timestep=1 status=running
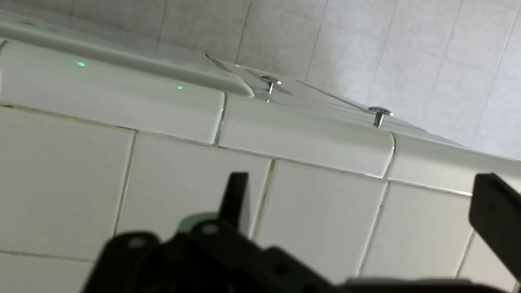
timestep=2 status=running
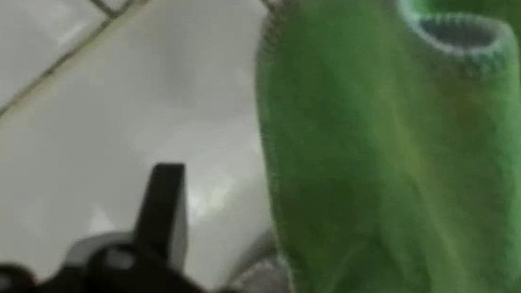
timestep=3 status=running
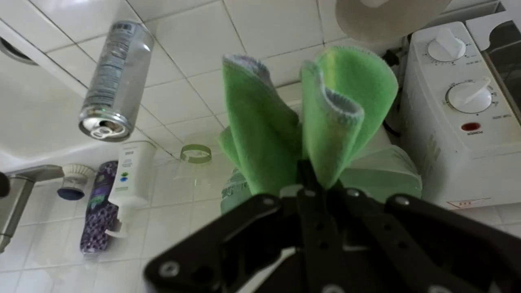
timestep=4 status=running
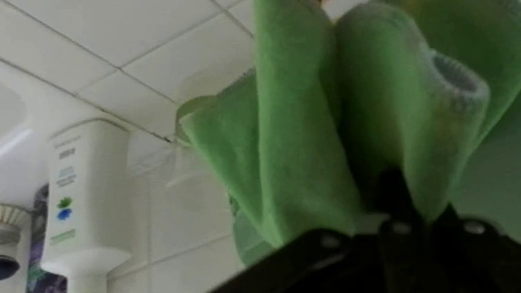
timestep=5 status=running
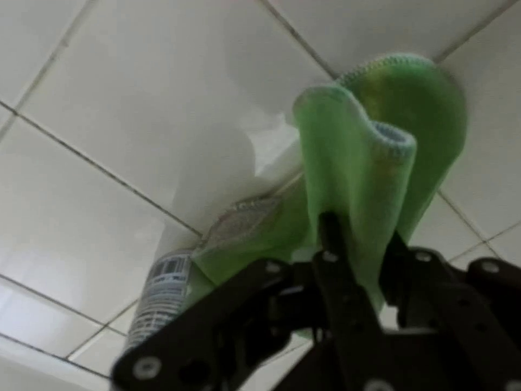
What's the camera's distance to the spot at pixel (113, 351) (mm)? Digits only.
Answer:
291
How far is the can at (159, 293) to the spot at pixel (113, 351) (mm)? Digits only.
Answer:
126
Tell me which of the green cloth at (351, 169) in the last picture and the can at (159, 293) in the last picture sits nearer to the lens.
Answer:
green cloth
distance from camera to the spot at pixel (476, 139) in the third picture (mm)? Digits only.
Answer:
309
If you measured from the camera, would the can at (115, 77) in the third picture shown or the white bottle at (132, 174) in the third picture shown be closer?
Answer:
can
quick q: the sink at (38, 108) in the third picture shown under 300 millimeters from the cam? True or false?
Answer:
false
